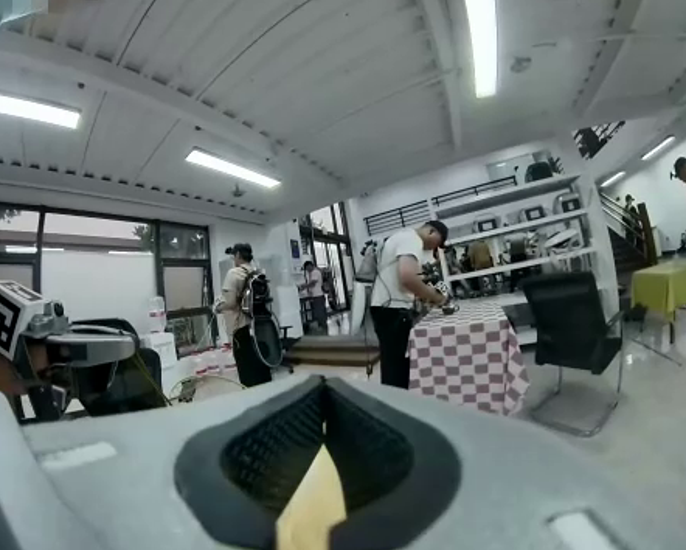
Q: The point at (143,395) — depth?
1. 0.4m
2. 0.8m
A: 2
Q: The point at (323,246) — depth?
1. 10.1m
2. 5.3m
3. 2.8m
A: 2
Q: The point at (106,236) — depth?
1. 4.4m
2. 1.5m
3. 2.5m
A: 3
